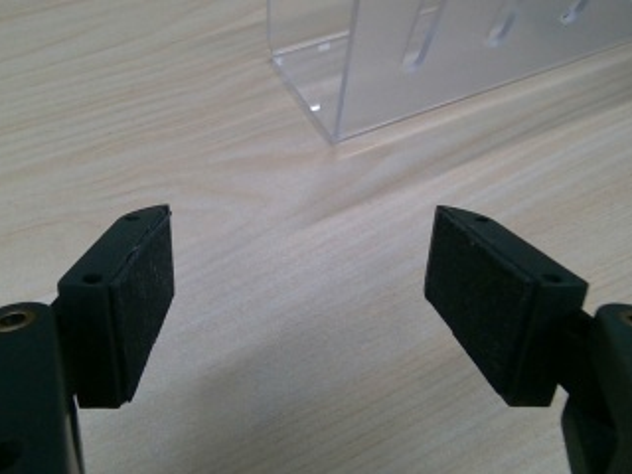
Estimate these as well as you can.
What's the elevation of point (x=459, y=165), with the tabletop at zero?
~0.00 m
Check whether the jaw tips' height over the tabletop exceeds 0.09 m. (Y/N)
N
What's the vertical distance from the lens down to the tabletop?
~0.13 m
